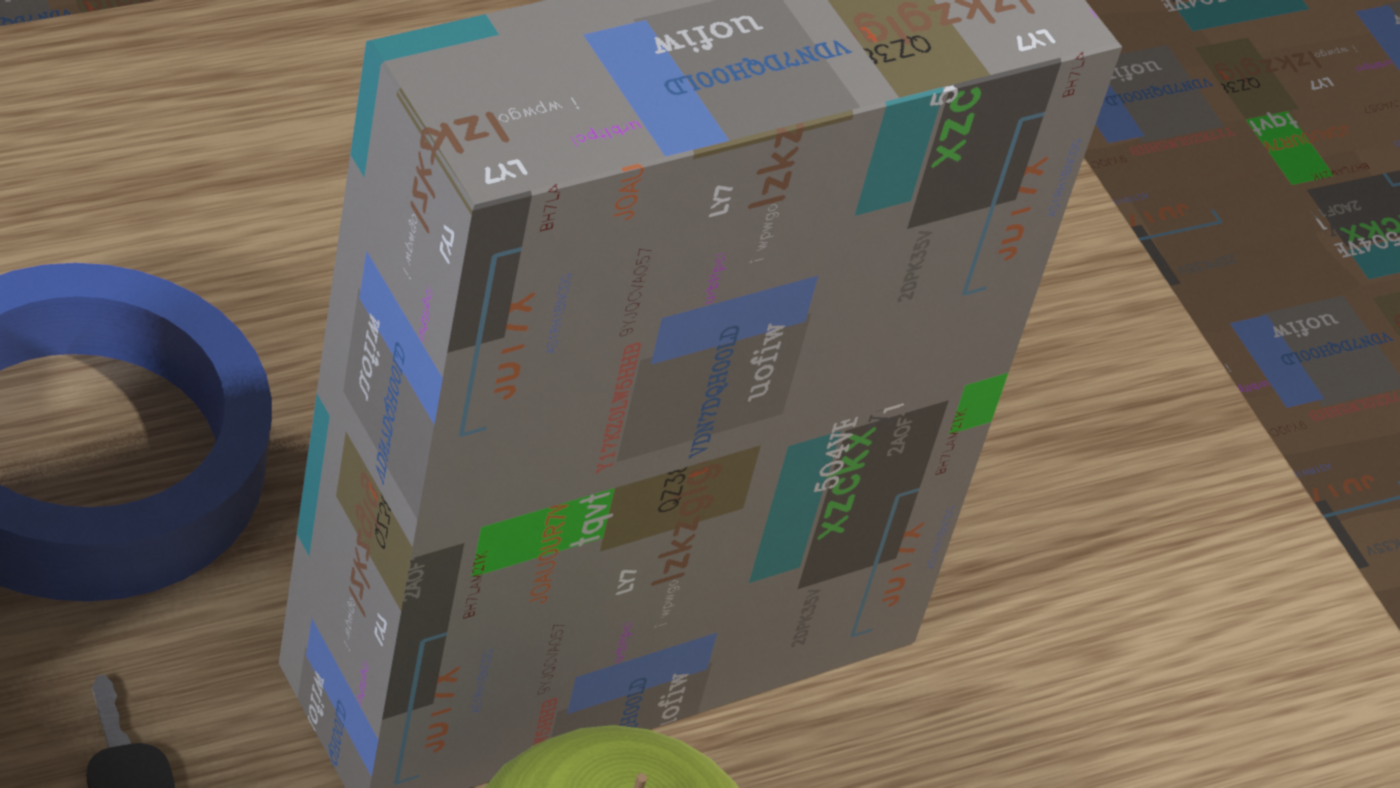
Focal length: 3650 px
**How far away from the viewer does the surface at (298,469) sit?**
roughly 40.2 inches

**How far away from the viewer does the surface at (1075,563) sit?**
roughly 41.2 inches

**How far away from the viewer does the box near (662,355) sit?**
roughly 33.6 inches

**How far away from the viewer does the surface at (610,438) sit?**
roughly 34.2 inches

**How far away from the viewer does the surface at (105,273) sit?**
roughly 40.3 inches

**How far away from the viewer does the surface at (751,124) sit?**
roughly 31.9 inches

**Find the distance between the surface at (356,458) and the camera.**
roughly 34.6 inches

